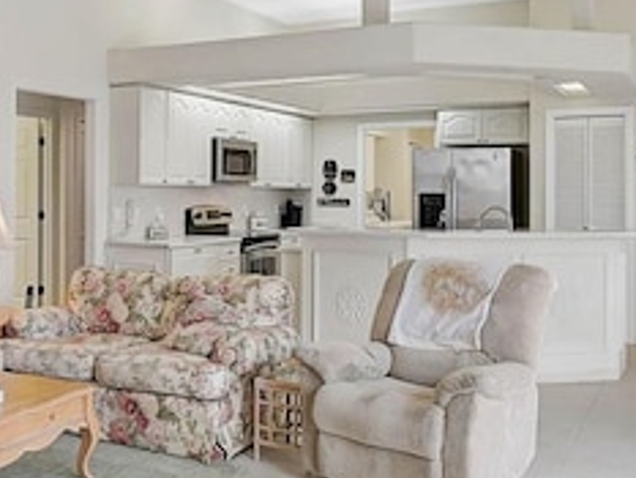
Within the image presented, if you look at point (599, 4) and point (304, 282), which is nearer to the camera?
point (304, 282)

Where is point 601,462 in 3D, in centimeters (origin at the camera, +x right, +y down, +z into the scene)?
(136, 109, 448)

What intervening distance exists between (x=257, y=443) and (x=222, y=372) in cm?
41

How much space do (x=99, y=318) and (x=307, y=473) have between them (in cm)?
172

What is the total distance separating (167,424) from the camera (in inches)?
166

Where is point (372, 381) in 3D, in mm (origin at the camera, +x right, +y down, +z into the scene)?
(228, 659, 4068)

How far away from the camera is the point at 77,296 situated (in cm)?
511

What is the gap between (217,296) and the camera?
4.78 metres

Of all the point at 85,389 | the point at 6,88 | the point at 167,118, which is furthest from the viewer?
the point at 167,118

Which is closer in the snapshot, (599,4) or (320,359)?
(320,359)

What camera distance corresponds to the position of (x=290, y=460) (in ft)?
14.1

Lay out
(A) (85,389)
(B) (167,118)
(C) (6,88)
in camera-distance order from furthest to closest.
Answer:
(B) (167,118)
(C) (6,88)
(A) (85,389)

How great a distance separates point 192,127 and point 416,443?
445 cm

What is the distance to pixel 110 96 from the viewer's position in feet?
22.0

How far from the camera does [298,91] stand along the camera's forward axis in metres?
8.84

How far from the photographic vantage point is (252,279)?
4877mm

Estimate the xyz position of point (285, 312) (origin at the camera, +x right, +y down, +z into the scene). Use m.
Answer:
(-0.22, 0.42, 4.94)

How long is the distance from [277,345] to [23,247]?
9.59 feet

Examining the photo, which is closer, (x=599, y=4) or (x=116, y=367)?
(x=116, y=367)

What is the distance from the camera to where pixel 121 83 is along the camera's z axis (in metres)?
6.65

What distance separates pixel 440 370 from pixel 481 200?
432 cm

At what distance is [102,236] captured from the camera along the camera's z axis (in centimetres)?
667

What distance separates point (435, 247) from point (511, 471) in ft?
7.76
